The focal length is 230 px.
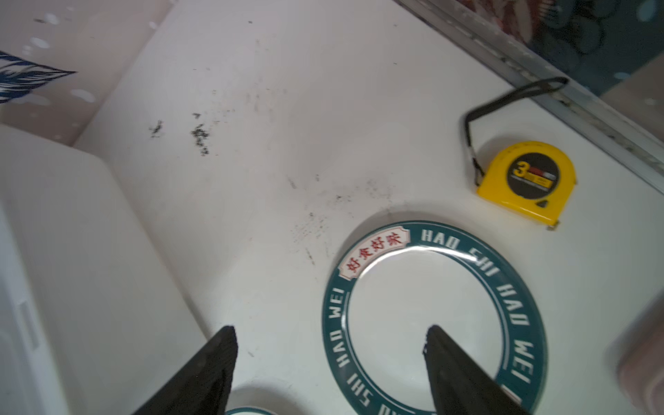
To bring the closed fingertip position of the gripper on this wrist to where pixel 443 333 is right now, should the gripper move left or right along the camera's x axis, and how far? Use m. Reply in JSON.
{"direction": "right", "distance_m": 0.043}

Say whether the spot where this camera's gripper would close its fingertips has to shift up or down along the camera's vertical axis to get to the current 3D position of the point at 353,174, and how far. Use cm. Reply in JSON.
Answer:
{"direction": "up", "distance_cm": 8.0}

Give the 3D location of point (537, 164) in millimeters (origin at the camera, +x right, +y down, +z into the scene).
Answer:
(162, -29, 182)

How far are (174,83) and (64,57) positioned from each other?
0.554 feet

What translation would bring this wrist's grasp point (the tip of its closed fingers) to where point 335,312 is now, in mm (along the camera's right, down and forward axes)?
(5, 52, 139)

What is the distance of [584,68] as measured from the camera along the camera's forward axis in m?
0.222

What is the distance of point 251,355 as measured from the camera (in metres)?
0.267

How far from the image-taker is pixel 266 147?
29.4 centimetres

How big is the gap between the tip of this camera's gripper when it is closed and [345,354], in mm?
161

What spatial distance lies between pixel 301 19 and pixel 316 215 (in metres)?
0.239

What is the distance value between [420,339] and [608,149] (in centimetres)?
22.4

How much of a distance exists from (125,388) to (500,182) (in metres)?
0.333

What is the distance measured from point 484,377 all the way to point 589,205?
211 mm

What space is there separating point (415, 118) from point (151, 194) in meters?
0.375

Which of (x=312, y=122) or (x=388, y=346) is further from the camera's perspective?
(x=312, y=122)

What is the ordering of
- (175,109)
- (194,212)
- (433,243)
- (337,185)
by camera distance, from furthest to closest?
1. (175,109)
2. (194,212)
3. (337,185)
4. (433,243)

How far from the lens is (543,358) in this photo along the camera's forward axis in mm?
176

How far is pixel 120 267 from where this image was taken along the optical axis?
0.252 meters

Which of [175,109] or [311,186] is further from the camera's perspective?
[175,109]

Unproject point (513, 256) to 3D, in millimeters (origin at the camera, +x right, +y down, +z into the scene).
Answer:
(158, 43, 203)

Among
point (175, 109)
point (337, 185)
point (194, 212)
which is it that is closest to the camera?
point (337, 185)

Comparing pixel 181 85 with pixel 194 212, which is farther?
pixel 181 85

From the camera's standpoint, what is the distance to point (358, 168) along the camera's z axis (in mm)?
255

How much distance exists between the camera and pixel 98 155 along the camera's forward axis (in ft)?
1.297

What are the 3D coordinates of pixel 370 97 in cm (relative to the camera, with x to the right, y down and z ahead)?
(4.4, -11.1, 26.0)

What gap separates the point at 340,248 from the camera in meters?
0.251

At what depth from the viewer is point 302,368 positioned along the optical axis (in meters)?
0.248
